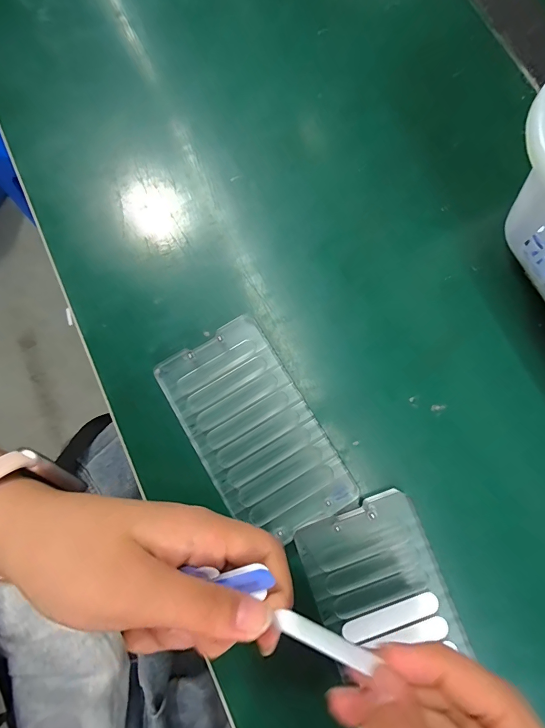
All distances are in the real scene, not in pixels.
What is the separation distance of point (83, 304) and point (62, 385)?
31.48 inches

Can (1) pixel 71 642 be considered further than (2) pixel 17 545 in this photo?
Yes

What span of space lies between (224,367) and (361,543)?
4.87 inches

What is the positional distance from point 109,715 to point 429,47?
0.552 meters

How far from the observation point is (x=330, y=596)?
19.5 centimetres

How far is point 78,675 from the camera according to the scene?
0.891ft

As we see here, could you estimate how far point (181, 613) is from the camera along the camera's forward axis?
0.139m

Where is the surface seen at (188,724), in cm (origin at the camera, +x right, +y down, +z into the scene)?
(-7.4, 31.6, 32.6)

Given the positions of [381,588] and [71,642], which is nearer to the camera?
[381,588]

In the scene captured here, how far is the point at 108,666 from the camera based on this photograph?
0.282 meters

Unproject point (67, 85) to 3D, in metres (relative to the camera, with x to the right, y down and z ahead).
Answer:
(-0.149, -0.202, 0.269)

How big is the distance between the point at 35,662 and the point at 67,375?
2.542 feet

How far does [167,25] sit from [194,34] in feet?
0.068

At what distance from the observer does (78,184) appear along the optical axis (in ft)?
0.847

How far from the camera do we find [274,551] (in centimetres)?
17.1

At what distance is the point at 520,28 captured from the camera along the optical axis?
26.2 centimetres

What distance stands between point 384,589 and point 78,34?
428 mm

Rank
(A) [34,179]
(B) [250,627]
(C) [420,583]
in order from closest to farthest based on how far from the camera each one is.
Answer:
(B) [250,627] < (C) [420,583] < (A) [34,179]

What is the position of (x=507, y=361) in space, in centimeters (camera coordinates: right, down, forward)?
(15.4, -0.2, 24.2)

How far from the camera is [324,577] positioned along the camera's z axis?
19.8cm

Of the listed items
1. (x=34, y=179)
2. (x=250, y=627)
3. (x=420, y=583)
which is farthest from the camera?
(x=34, y=179)

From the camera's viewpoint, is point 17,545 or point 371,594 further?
point 371,594

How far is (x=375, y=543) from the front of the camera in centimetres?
20.0
